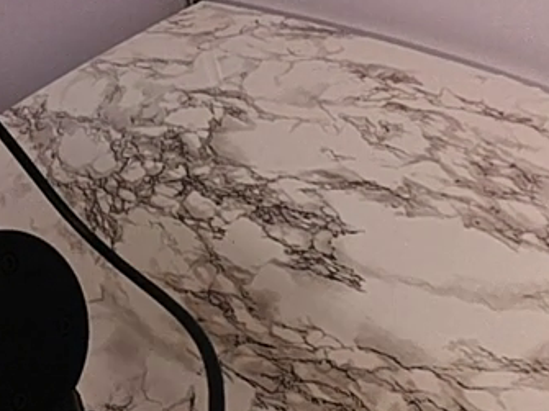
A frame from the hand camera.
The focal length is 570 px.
the surface at <361, 99> depth	567 mm
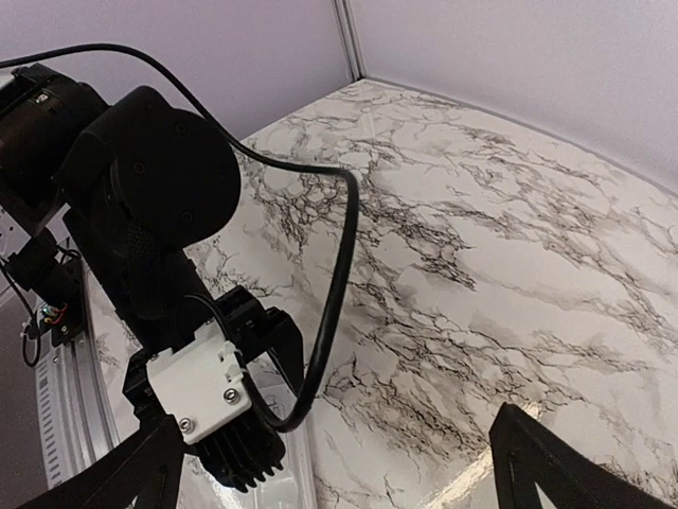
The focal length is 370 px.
the surface at <152, 358> depth	186 mm
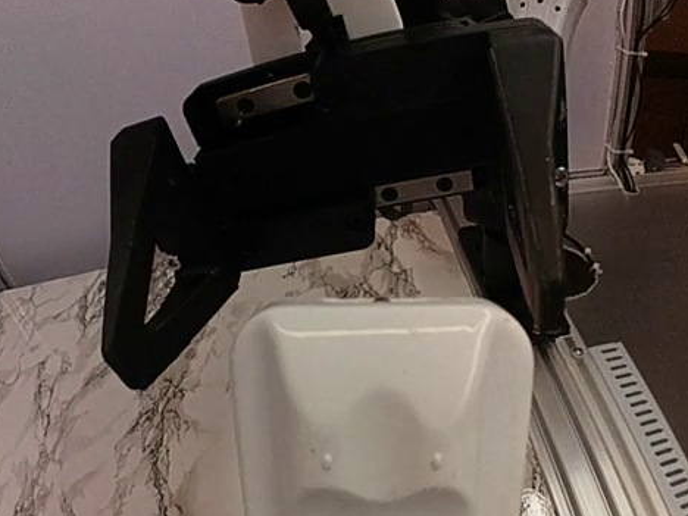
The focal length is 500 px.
the surface at <477, 49> depth	132 mm
